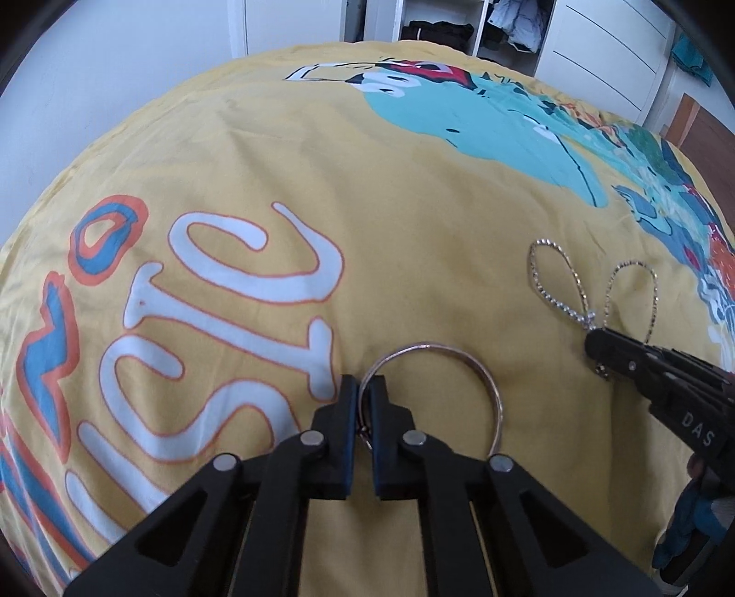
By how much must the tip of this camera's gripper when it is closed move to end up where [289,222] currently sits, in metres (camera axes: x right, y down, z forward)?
(-0.041, -0.083, 0.016)

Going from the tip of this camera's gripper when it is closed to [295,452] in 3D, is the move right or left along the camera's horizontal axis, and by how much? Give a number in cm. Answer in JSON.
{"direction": "left", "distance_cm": 1.9}

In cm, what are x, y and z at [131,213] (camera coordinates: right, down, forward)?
(-17.0, -7.1, 14.5)

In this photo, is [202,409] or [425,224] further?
[425,224]

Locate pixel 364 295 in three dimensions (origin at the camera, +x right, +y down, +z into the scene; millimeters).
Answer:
(0, -7, 133)

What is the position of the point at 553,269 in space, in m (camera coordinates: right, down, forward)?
(0.123, -0.026, 0.152)

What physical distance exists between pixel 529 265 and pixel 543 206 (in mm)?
75

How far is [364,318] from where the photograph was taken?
5.05 inches

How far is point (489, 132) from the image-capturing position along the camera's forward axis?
0.247 m

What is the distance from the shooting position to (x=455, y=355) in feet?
0.408

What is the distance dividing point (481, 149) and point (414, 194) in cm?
12.0

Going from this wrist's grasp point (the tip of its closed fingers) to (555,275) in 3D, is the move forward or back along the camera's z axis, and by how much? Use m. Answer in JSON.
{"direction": "forward", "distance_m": 0.019}

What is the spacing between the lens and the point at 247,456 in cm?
9.0

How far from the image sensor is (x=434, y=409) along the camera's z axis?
11.3 cm

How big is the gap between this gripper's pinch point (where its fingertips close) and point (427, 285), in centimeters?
5.8

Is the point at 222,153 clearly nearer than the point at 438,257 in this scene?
No

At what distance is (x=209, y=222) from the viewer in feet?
0.466

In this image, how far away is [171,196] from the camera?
0.153 meters

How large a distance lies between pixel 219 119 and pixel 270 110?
0.180ft

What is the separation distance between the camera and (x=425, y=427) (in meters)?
0.109

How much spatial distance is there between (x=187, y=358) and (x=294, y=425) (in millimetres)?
55

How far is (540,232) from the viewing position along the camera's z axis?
0.166 metres

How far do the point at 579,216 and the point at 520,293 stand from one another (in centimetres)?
13.1

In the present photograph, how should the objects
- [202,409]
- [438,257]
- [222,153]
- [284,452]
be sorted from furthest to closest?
[222,153] > [438,257] > [202,409] > [284,452]

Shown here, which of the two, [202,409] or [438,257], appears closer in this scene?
[202,409]

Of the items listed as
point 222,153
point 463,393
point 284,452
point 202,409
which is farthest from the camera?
point 222,153

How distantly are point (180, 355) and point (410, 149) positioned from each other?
0.695 ft
